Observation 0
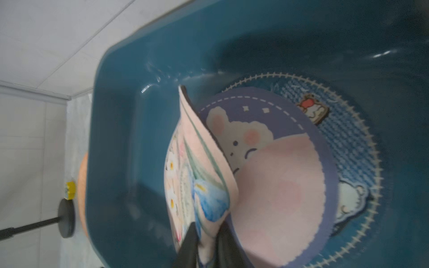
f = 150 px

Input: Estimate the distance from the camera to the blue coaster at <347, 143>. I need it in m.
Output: about 0.114 metres
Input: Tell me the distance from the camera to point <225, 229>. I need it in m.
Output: about 0.081 metres
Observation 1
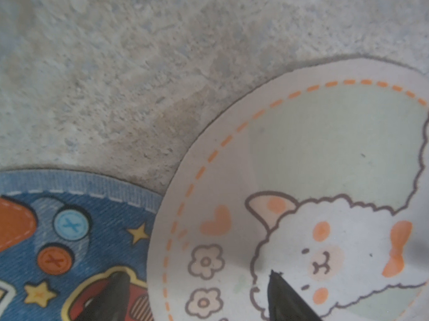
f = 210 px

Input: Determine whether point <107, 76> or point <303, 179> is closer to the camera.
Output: point <107, 76>
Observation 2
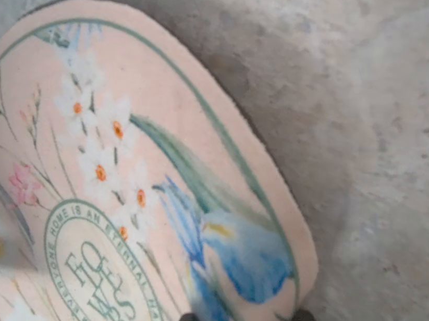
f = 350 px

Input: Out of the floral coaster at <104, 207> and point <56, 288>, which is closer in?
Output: the floral coaster at <104, 207>
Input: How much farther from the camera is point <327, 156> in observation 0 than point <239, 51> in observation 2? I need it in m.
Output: 0.035 metres
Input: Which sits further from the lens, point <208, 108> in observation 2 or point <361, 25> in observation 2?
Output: point <208, 108> in observation 2
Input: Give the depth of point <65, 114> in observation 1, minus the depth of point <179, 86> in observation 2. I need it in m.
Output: -0.024 metres
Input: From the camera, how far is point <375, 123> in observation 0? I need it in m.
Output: about 0.107 metres
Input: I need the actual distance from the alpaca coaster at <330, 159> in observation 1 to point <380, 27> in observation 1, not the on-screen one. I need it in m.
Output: about 0.050 metres
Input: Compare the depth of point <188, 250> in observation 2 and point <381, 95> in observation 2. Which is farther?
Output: point <188, 250> in observation 2
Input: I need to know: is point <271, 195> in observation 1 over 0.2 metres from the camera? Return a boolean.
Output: false
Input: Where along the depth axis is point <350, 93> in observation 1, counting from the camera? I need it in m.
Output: about 0.089 metres
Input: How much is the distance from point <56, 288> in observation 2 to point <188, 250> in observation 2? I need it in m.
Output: about 0.077 metres
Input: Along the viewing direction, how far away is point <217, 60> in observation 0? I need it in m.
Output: about 0.158 metres
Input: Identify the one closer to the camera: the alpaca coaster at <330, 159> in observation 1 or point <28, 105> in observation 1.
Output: point <28, 105> in observation 1
